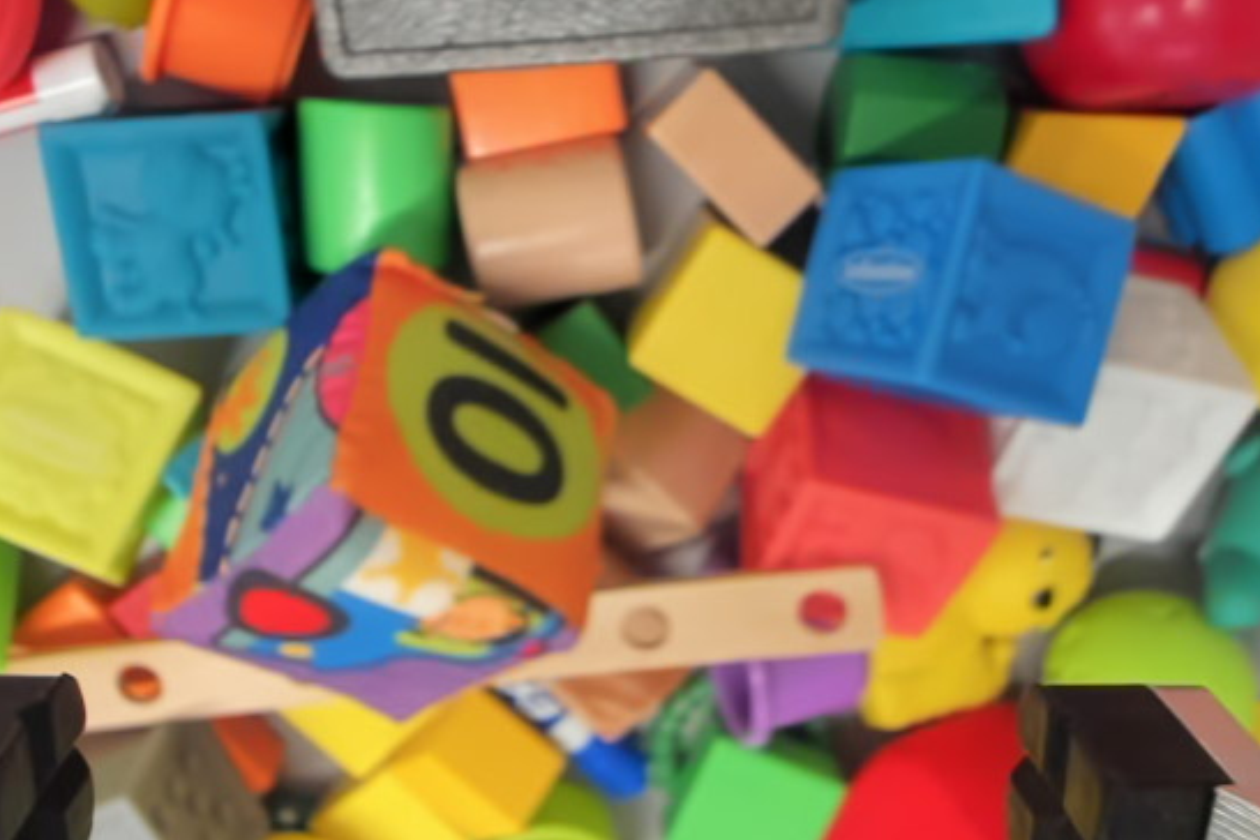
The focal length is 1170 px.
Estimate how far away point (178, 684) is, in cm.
34.6
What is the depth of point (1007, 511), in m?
0.334
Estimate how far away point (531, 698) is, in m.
0.378
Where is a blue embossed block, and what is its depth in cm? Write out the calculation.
Pixel: (963, 282)
Endpoints: (812, 246), (1113, 317)
Size in pixels = √((1113 − 812)² + (317 − 246)²) = 309 px
True size ≈ 7.7 cm
Distance from the camera = focal length × true size / size in pixels = 1170 × 7.7 / 309 = 29.2 cm
